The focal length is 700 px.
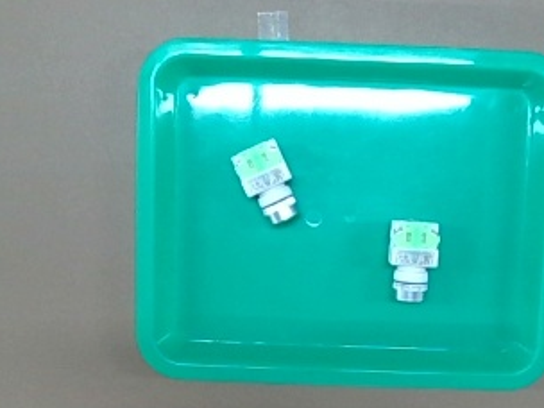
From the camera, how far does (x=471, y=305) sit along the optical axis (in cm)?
55.8

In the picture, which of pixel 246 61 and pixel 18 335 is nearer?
pixel 246 61

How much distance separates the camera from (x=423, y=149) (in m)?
0.556

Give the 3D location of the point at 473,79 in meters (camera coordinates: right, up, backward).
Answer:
(0.158, 0.097, -0.545)

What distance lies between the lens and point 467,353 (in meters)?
0.550

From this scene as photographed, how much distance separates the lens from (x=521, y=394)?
0.557 meters

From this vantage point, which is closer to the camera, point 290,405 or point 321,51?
point 321,51

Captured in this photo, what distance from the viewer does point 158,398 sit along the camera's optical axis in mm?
574

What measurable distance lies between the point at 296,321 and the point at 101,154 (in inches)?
8.12

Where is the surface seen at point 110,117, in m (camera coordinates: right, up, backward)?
(-0.128, 0.068, -0.569)

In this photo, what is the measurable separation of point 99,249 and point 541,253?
0.353 m

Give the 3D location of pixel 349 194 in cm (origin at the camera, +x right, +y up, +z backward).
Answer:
(6.3, 0.7, -56.0)

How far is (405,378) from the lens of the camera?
530mm

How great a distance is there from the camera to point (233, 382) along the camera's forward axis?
1.769ft

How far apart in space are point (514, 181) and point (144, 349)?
1.062ft

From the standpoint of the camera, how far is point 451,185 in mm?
556

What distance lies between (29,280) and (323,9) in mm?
321

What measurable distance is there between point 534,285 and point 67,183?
0.383 metres

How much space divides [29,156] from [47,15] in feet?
0.365

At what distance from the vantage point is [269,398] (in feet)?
1.865
